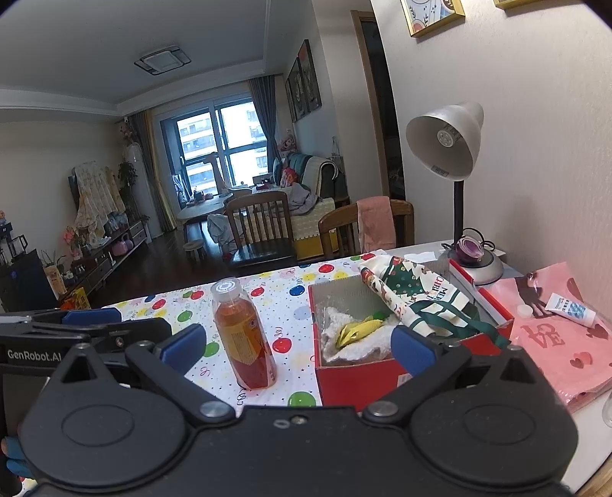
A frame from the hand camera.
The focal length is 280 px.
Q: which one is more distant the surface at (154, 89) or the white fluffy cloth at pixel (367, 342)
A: the surface at (154, 89)
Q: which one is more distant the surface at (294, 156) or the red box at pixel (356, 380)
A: the surface at (294, 156)
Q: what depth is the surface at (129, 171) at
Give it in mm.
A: 3957 millimeters
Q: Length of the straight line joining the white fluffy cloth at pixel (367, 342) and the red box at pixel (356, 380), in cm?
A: 5.9 centimeters
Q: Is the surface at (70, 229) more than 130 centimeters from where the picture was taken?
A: yes
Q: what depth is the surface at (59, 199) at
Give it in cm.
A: 248.9 centimeters
